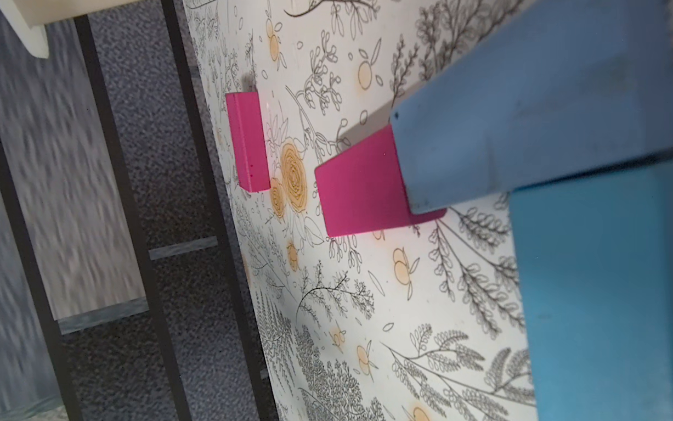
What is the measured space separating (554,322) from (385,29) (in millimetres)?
104

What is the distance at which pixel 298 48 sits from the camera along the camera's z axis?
0.645 ft

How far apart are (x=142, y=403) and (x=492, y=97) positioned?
0.475 metres

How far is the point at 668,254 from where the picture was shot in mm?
56

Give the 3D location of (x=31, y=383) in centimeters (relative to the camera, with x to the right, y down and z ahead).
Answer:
(-29.9, 16.1, 37.9)

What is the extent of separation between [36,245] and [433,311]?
0.424 m

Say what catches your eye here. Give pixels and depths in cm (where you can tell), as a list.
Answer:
- duller blue block [538,112]: 7.1 cm
- magenta block [368,191]
- light blue block [618,334]: 6.2 cm

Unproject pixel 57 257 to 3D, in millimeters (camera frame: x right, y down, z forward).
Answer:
(-280, 47, 400)

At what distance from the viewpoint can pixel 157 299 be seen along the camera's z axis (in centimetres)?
43.2

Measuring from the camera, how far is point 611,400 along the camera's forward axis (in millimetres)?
65

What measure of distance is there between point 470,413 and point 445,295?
0.133ft

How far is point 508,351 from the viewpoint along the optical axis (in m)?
0.102

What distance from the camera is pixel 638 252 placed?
0.058 m

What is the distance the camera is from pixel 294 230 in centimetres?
25.1

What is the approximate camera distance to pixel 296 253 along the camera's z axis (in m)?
0.253

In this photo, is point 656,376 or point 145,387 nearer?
point 656,376

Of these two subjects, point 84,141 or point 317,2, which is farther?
point 84,141

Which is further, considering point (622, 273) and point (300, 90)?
point (300, 90)
